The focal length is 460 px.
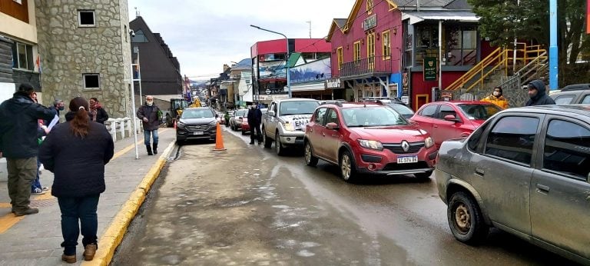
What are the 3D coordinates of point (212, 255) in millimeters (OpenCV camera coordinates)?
(-896, 1329, 4988)

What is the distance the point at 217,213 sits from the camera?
687cm

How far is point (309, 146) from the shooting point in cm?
1133

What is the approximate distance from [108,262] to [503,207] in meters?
4.07

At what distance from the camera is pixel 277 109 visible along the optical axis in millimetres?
14867

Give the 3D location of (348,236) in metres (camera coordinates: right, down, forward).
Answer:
(0.64, 1.23, 5.49)

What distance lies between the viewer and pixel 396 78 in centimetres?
2717

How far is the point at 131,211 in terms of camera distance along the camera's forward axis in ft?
22.1

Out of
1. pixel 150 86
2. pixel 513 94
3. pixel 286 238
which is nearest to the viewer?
pixel 286 238

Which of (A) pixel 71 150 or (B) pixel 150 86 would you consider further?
(B) pixel 150 86

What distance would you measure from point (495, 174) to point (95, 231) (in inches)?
160

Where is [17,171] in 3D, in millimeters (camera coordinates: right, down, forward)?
(-3717, 509, 6156)

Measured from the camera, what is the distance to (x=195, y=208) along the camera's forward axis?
285 inches

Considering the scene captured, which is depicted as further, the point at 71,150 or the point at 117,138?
the point at 117,138

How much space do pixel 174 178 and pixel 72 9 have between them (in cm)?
1504

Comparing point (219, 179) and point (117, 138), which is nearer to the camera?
point (219, 179)

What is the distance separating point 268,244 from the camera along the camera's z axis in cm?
532

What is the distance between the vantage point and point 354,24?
34.8 metres

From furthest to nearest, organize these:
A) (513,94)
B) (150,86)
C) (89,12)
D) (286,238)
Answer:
(150,86), (89,12), (513,94), (286,238)

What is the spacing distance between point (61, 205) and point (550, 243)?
14.8 feet

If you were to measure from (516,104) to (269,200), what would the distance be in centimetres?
1411

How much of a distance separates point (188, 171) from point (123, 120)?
10825mm

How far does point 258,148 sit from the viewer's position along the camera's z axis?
16281 millimetres
